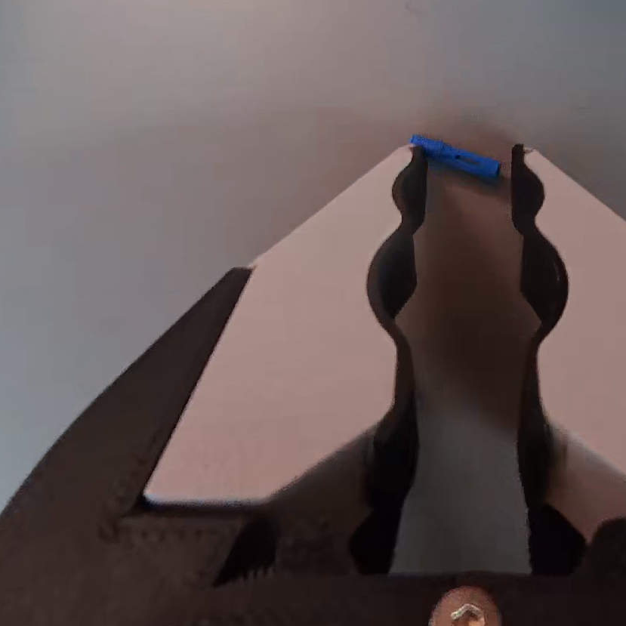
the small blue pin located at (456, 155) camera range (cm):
14.5
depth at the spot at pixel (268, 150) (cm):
16.3
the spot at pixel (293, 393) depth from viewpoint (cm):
8.1
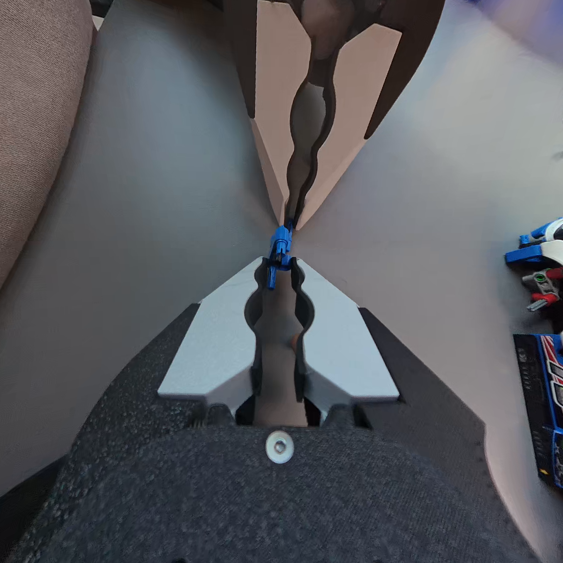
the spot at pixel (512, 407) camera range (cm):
17.0
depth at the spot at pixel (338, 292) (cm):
10.3
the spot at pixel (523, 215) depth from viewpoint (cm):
20.6
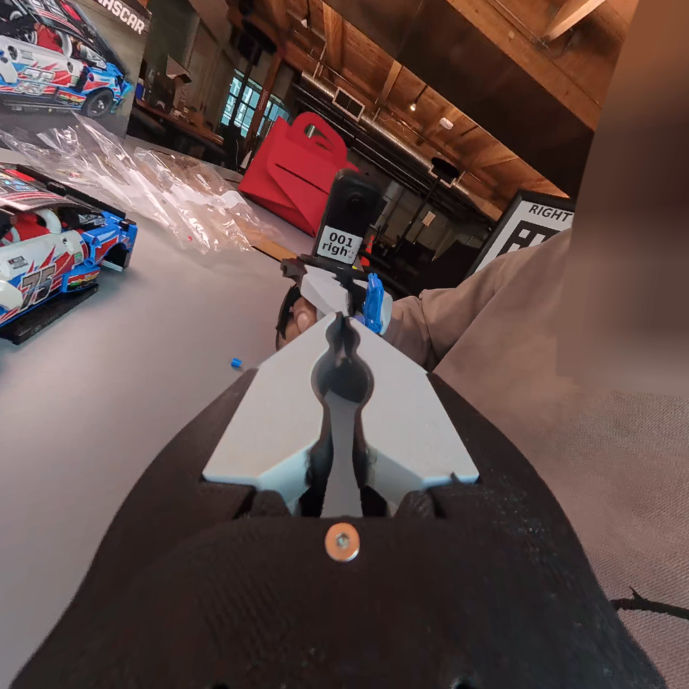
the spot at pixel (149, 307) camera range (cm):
28.5
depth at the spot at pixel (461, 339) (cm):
37.2
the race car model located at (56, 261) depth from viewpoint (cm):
21.2
